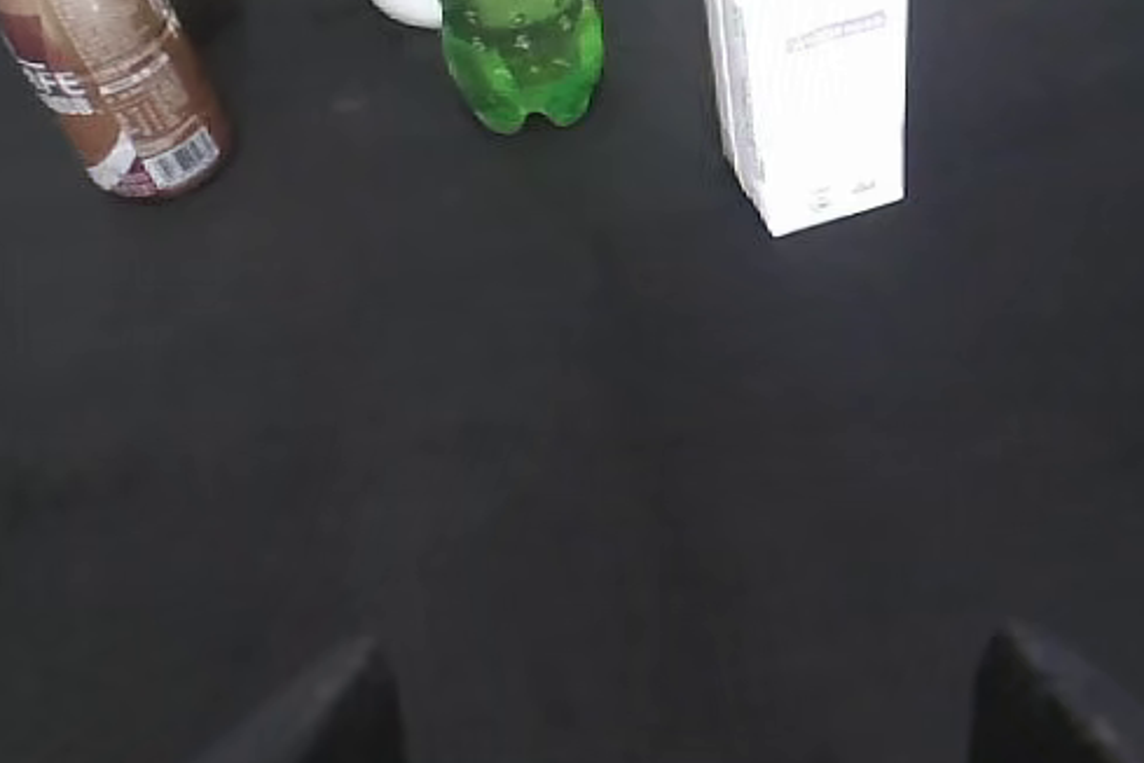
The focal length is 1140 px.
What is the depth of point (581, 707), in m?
0.292
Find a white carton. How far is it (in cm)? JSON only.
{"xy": [808, 33], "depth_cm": 33.8}
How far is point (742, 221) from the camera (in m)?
0.389
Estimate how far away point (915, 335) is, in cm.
35.2
